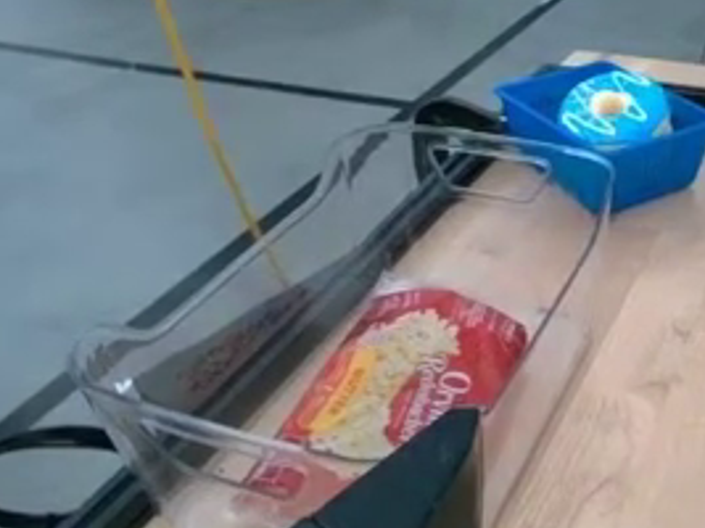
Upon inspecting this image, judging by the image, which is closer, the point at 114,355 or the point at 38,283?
the point at 114,355

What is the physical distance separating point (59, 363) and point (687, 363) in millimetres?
1706

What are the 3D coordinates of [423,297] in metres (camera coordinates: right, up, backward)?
(0.042, -0.019, -0.490)

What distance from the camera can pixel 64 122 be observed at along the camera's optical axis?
10.182ft

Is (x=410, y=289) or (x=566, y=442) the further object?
(x=410, y=289)

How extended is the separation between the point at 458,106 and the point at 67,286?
168.4 cm

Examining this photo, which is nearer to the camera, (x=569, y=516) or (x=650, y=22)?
(x=569, y=516)

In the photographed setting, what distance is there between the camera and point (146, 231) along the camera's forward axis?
240.4cm

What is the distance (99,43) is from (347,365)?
11.717ft

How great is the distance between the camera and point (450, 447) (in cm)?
9.1

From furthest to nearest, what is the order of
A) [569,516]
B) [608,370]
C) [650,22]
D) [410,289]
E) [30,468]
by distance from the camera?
1. [650,22]
2. [30,468]
3. [410,289]
4. [608,370]
5. [569,516]

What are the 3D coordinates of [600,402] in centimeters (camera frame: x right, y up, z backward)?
(13.1, -7.4, -43.9)

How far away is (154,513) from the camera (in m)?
0.422

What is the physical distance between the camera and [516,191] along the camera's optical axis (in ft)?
2.111

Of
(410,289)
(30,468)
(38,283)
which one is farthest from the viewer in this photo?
(38,283)

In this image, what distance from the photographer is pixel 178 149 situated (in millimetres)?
2825

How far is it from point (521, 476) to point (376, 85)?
279.3cm

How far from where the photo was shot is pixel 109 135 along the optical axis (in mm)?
2980

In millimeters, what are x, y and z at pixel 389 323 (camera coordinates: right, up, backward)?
(22, -33, -481)

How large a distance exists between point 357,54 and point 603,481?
3.126m

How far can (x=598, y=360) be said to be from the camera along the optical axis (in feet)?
1.531

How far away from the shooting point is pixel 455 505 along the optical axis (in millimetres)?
83

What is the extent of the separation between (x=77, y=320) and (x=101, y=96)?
1.417 m
